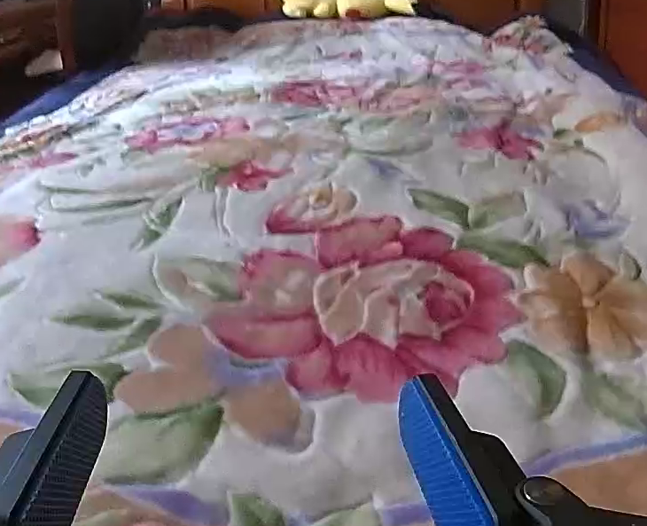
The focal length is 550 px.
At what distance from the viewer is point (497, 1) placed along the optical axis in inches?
71.93

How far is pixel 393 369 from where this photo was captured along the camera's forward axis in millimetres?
211

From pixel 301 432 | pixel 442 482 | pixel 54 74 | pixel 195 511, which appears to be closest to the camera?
pixel 442 482

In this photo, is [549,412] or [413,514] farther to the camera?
[549,412]

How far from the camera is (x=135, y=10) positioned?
5.472 ft

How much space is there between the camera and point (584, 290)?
250mm

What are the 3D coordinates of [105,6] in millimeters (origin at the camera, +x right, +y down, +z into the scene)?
(-658, -793, 1463)

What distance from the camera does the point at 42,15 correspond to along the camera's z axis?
1723 mm

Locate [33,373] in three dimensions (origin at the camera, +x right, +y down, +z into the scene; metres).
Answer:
(-0.121, 0.048, 0.206)

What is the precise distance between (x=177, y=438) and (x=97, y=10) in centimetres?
161.8

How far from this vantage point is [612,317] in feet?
0.755

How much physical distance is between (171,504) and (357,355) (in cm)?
9.6

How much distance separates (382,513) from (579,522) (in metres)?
0.095

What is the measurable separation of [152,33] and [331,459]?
1.681 meters

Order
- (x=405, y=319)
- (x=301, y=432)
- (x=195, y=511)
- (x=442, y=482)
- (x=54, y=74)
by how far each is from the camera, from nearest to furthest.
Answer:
(x=442, y=482) < (x=195, y=511) < (x=301, y=432) < (x=405, y=319) < (x=54, y=74)

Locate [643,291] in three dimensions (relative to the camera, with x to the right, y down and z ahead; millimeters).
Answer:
(164, 16, 246)

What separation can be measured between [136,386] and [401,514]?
4.41 inches

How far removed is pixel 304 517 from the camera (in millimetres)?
152

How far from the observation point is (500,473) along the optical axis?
0.085m

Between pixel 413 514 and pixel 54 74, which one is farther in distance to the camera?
pixel 54 74

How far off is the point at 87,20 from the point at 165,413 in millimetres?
1537

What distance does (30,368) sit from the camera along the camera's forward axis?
20.8 centimetres

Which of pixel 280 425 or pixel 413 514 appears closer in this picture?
pixel 413 514
